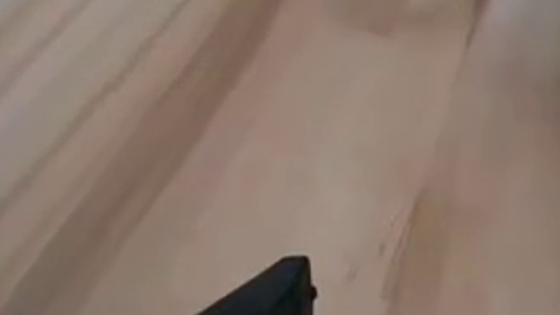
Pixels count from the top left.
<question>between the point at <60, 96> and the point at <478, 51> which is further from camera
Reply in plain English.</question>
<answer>Of the point at <60, 96> and the point at <478, 51>, the one sitting further away is the point at <478, 51>.</answer>
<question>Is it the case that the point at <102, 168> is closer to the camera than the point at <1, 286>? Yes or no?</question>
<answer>No</answer>
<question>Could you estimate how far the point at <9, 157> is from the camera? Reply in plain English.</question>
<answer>The distance from the camera to the point at <9, 157> comes out to 325 millimeters.</answer>
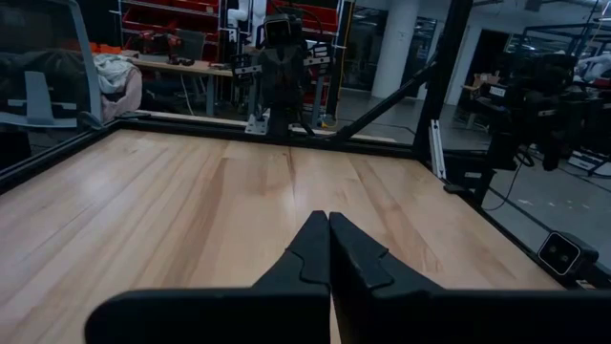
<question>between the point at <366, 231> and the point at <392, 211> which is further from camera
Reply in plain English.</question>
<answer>Of the point at <366, 231> and the point at <392, 211>, the one sitting further away is the point at <392, 211>.</answer>
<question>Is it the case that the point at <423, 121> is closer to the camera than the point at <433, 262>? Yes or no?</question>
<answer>No</answer>
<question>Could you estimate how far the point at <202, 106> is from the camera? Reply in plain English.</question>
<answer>The distance from the camera to the point at <202, 106> comes out to 3303 millimeters.</answer>
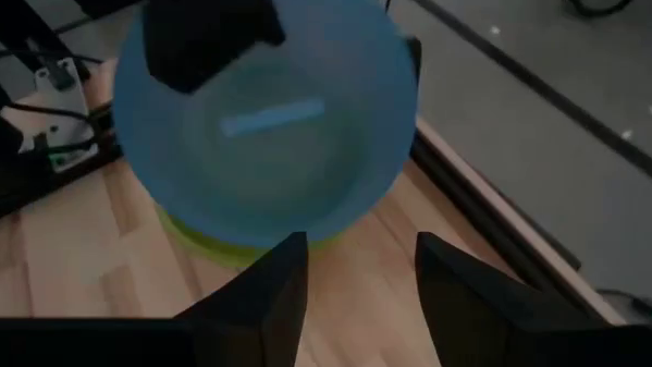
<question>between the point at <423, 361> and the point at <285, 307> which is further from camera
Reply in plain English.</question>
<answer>Of the point at <423, 361> and the point at <285, 307>, the one sitting further away is the point at <423, 361>.</answer>
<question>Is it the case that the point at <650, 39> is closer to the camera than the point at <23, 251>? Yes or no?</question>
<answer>No</answer>
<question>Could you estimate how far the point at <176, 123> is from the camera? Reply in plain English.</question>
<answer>The distance from the camera to the point at <176, 123> comes out to 264 millimeters.</answer>
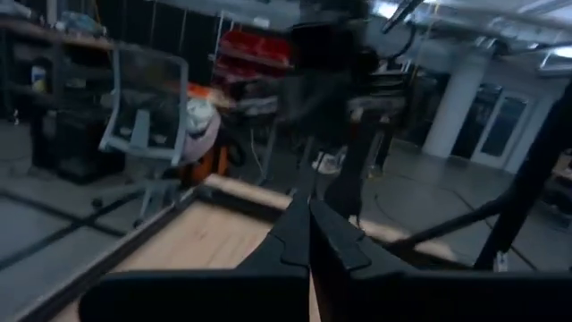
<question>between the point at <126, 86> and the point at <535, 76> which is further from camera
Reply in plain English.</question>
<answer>Of the point at <126, 86> and the point at <535, 76>, the one sitting further away is the point at <535, 76>.</answer>
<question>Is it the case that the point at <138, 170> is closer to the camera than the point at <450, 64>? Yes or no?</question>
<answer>Yes</answer>
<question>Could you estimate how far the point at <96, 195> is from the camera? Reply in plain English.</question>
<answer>The distance from the camera to the point at <96, 195> comes out to 2262 millimeters.</answer>
